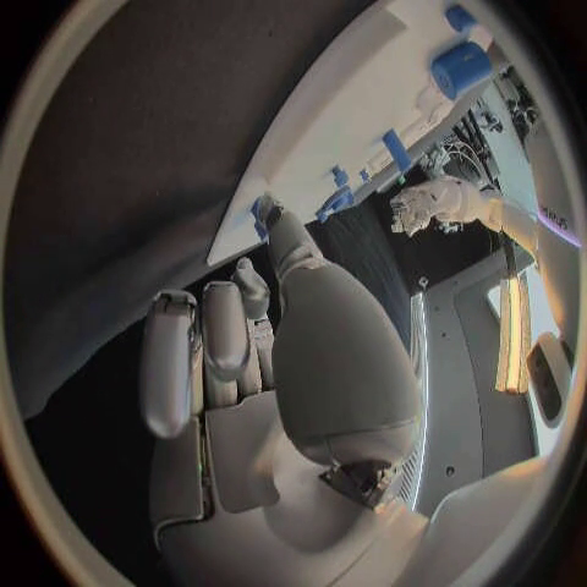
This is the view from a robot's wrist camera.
Question: Say how far the surface at (242, 147) is from the surface at (263, 190). Give it in cm.
Answer: 4.1 cm

Question: Say how far the surface at (330, 162) is from the surface at (208, 164). Give it in cm.
Answer: 9.6 cm

Question: Say how far the surface at (316, 122) is from the surface at (254, 140). Give it in cm.
Answer: 3.6 cm

Question: Checking: how far is the surface at (316, 122) from my camera right now? Give it in cm.
Answer: 6.6 cm

